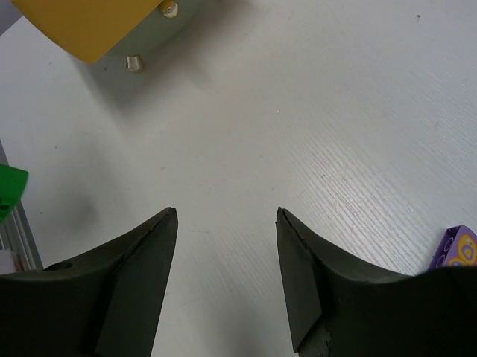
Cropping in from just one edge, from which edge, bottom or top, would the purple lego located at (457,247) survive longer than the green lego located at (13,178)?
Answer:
Top
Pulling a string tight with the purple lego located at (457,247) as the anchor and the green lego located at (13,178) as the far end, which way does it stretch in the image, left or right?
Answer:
Left
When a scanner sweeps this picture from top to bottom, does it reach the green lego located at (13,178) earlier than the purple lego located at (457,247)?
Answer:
Yes
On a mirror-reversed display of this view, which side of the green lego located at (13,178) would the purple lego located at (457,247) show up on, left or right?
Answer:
Left
